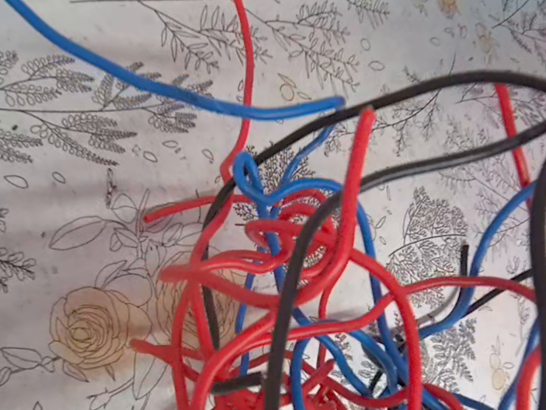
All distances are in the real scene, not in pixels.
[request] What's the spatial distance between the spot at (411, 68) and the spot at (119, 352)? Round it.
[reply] 0.21 m
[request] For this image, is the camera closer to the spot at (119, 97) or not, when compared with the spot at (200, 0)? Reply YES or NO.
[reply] YES
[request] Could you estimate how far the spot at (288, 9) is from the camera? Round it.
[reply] 0.26 m
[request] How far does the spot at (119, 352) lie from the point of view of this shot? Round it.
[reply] 0.17 m
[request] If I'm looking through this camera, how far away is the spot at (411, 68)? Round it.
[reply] 0.30 m
